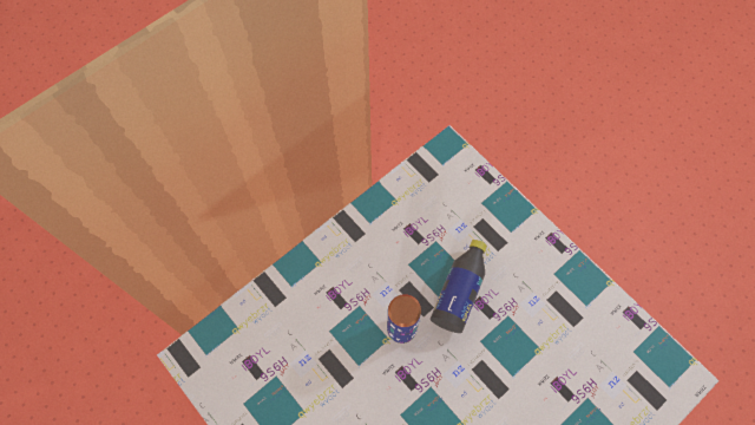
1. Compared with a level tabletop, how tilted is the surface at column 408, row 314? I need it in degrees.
1
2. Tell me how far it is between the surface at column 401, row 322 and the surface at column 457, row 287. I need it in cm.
14.7
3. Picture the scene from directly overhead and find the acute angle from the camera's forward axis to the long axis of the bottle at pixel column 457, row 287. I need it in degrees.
24
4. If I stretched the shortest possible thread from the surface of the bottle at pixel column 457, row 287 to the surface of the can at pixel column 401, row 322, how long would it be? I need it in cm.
2.3
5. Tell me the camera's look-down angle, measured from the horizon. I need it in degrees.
67
